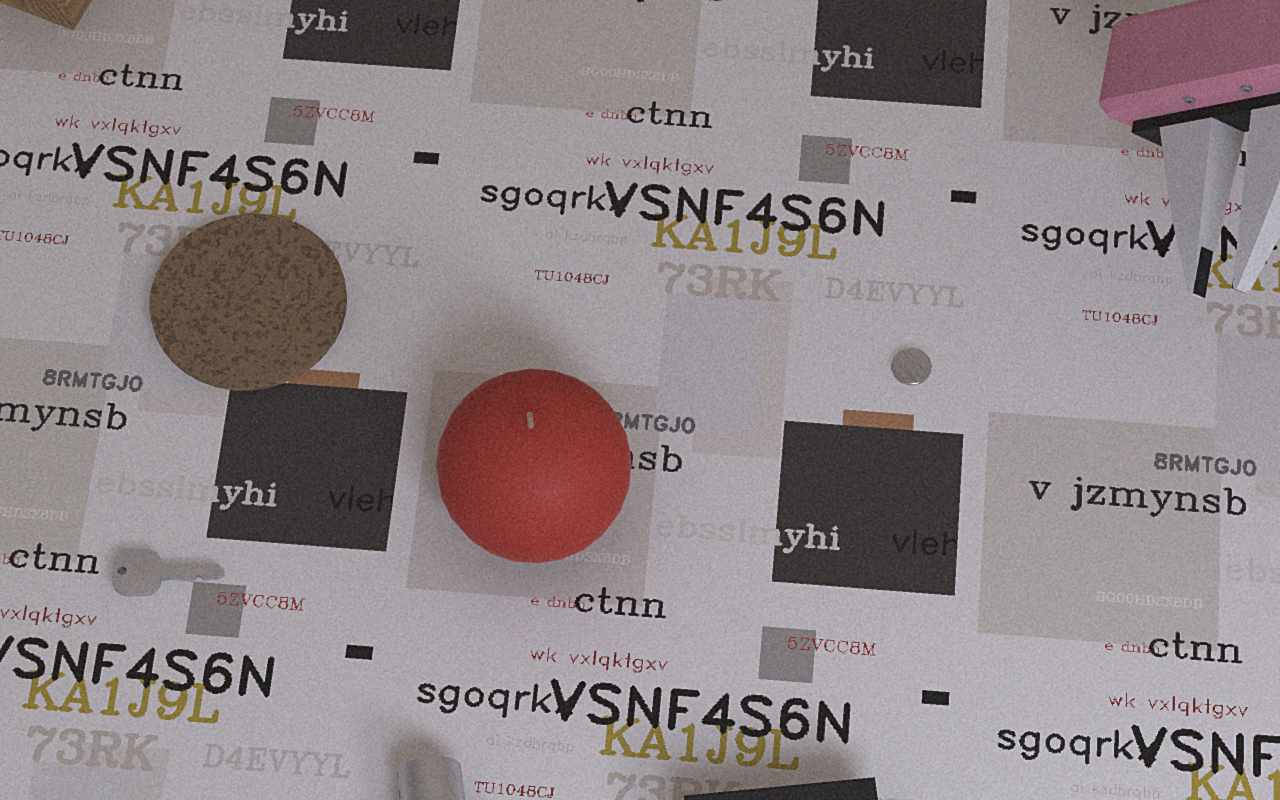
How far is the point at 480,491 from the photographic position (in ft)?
4.883

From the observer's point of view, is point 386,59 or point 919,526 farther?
point 386,59

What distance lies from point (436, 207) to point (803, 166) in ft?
0.555

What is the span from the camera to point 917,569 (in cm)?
154.0

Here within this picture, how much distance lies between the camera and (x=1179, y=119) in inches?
59.68

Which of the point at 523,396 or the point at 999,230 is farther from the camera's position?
the point at 999,230

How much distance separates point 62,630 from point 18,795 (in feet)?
0.251

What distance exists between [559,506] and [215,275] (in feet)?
0.728

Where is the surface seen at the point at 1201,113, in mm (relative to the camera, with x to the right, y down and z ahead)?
(238, -121, 1505)

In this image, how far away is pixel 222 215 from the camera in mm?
1624

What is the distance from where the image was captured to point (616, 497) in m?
1.505

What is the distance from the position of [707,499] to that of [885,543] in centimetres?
8.0

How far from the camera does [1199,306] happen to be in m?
1.597

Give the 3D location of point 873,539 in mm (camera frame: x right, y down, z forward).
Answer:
(102, 61, 1547)

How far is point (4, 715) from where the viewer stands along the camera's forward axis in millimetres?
1514

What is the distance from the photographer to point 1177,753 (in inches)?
59.08
